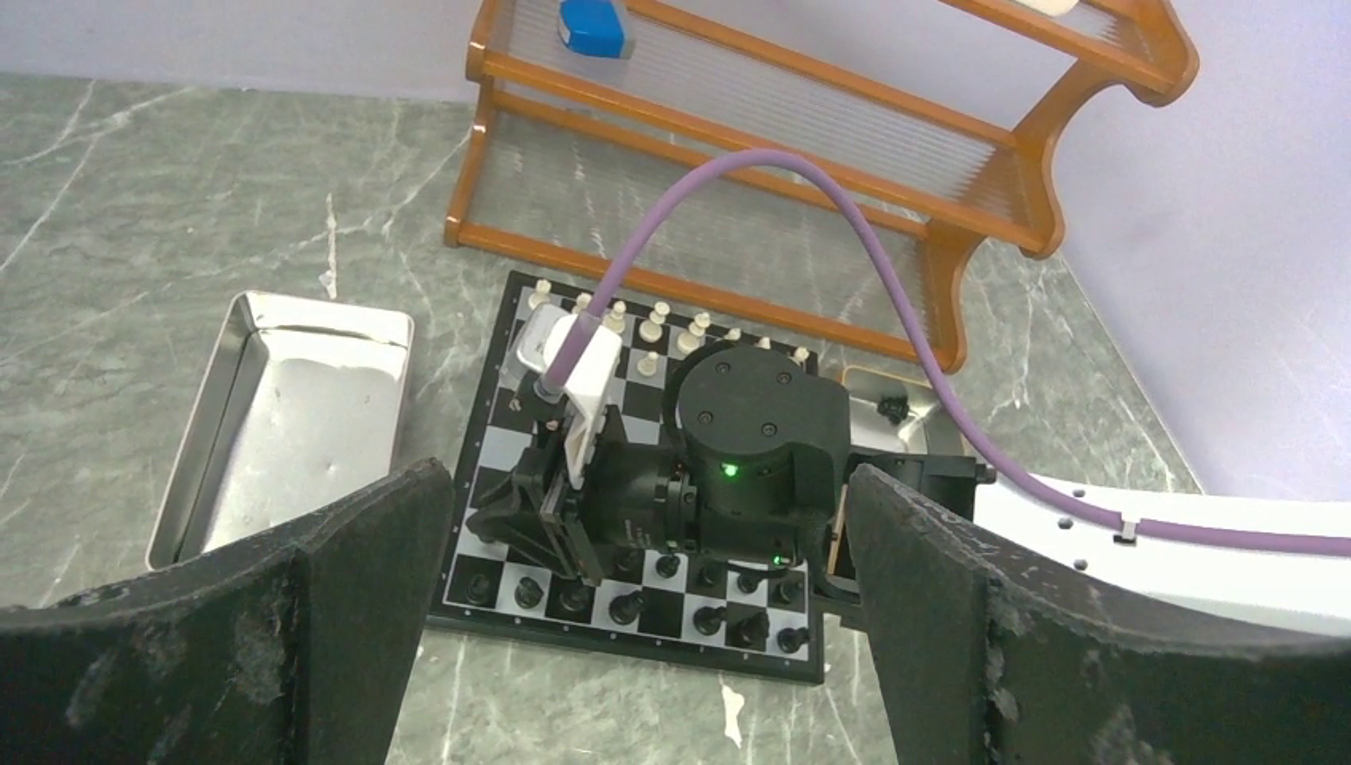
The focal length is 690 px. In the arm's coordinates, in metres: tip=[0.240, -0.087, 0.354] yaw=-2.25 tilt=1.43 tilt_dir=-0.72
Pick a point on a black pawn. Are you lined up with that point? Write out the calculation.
Black pawn: at (528, 590)
Where the gripper would land if lowered vertically: (489, 679)
Error right in the picture ~ 0.013 m
Error up in the picture ~ 0.048 m
Picture right, in the arm's axes = (cos(yaw), sin(yaw)) = (cos(-2.25), sin(-2.25)) = (-0.628, -0.778)
Picture up, in the arm's axes = (-sin(yaw), cos(yaw)) = (0.778, -0.628)
Move = error right * picture right + error up * picture up = 0.013 * (-0.628, -0.778) + 0.048 * (0.778, -0.628) = (0.029, -0.040) m
Target = tip + move = (0.240, -0.087) + (0.029, -0.040) = (0.269, -0.127) m
Distance to move = sqrt(0.029**2 + (-0.040)**2) = 0.049 m
Lined up (within 0.02 m)? 0.049 >= 0.02, so no
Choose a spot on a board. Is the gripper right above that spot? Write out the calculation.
Board: at (663, 638)
Where the gripper would land if lowered vertically: (489, 679)
Error right in the picture ~ 0.109 m
Error up in the picture ~ 0.030 m
Picture right, in the arm's axes = (cos(yaw), sin(yaw)) = (cos(-2.25), sin(-2.25)) = (-0.628, -0.778)
Picture up, in the arm's axes = (-sin(yaw), cos(yaw)) = (0.778, -0.628)
Move = error right * picture right + error up * picture up = 0.109 * (-0.628, -0.778) + 0.030 * (0.778, -0.628) = (-0.045, -0.104) m
Target = tip + move = (0.240, -0.087) + (-0.045, -0.104) = (0.195, -0.191) m
Distance to move = sqrt((-0.045)**2 + (-0.104)**2) = 0.113 m
Lined up (within 0.02 m)? 0.113 >= 0.02, so no
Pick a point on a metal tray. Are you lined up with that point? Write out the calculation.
Metal tray: at (297, 410)
Where the gripper would land if lowered vertically: (489, 679)
Error right in the picture ~ -0.156 m
Error up in the picture ~ 0.163 m
Picture right, in the arm's axes = (cos(yaw), sin(yaw)) = (cos(-2.25), sin(-2.25)) = (-0.628, -0.778)
Picture up, in the arm's axes = (-sin(yaw), cos(yaw)) = (0.778, -0.628)
Move = error right * picture right + error up * picture up = -0.156 * (-0.628, -0.778) + 0.163 * (0.778, -0.628) = (0.225, 0.019) m
Target = tip + move = (0.240, -0.087) + (0.225, 0.019) = (0.465, -0.068) m
Distance to move = sqrt(0.225**2 + 0.019**2) = 0.226 m
Lined up (within 0.02 m)? 0.226 >= 0.02, so no
